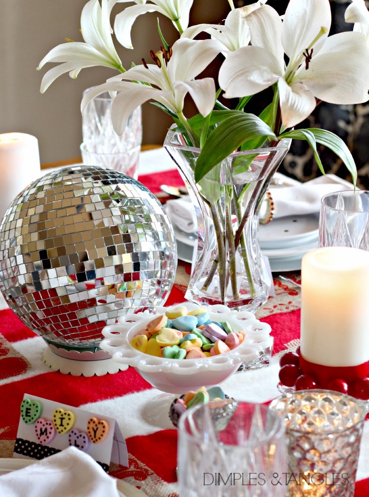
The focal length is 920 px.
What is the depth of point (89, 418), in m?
0.953
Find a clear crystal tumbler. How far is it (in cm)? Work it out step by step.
Location: (108, 139)
Opposite edges: (85, 90), (132, 176)
Size in pixels = √((132 − 85)² + (176 − 90)²) = 98 px
Real size ≈ 17.5 cm
Depth = focal length × real size / size in pixels = 920 × 17.5 / 98 = 164.3 cm
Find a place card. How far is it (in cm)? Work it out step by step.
Location: (67, 432)
Opposite edges: (19, 421), (126, 445)
Size in pixels = √((126 − 19)² + (445 − 421)²) = 110 px
Real size ≈ 11.4 cm
Depth = focal length × real size / size in pixels = 920 × 11.4 / 110 = 95.3 cm
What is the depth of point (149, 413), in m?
1.038
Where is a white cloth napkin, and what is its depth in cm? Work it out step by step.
Location: (304, 196)
Opposite edges: (260, 211), (347, 181)
Size in pixels = √((347 − 260)² + (211 − 181)²) = 92 px
Real size ≈ 14.7 cm
Depth = focal length × real size / size in pixels = 920 × 14.7 / 92 = 147.0 cm
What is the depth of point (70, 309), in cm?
106.3
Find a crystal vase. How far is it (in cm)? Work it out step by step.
Location: (228, 224)
Opposite edges: (226, 158), (232, 307)
Size in pixels = √((232 − 226)² + (307 − 158)²) = 149 px
Real size ≈ 17.5 cm
Depth = focal length × real size / size in pixels = 920 × 17.5 / 149 = 108.1 cm
